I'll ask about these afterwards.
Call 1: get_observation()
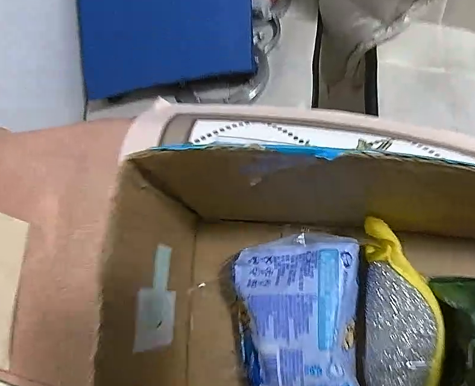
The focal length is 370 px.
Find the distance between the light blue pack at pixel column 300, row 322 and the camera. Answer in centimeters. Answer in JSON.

{"value_cm": 17.5}

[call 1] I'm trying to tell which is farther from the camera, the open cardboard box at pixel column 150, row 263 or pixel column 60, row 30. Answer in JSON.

{"value": "pixel column 60, row 30"}

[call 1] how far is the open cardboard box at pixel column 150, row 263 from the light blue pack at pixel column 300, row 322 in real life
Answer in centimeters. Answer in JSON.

{"value_cm": 8.0}

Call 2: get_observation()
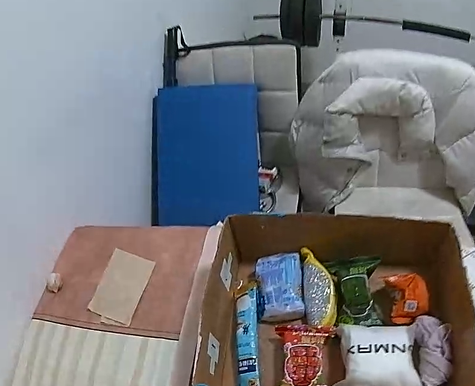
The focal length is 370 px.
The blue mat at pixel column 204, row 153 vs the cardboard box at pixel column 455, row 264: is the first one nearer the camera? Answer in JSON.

{"value": false}

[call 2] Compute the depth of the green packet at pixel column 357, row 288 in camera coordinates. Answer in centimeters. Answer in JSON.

{"value_cm": 47.5}

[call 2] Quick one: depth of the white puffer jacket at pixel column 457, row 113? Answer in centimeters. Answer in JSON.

{"value_cm": 86.9}

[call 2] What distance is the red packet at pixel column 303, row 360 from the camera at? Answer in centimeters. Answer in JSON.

{"value_cm": 42.8}

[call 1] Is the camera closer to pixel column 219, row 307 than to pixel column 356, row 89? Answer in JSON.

{"value": true}

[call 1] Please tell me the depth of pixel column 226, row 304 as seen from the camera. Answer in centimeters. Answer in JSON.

{"value_cm": 22.1}

